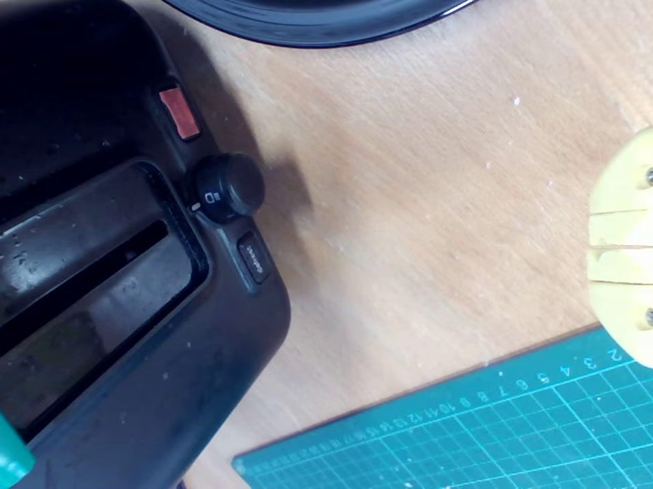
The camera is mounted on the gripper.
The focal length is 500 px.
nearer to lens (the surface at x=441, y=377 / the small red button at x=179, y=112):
the small red button at x=179, y=112
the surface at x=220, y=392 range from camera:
11 inches
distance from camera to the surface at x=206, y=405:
10 inches
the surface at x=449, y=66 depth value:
10 inches
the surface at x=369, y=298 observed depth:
14 inches
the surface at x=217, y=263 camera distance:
11 inches
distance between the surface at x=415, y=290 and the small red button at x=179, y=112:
7 inches
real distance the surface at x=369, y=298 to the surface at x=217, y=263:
5 inches
